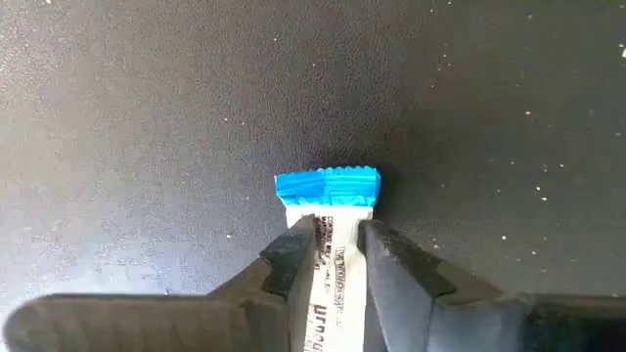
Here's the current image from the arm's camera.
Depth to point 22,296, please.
13.3 centimetres
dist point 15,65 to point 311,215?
9.7 centimetres
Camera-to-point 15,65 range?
9.1 centimetres
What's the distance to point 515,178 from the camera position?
8.7 centimetres
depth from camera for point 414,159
8.8 centimetres
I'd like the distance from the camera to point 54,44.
8.7 centimetres
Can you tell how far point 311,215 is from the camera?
9.9 centimetres
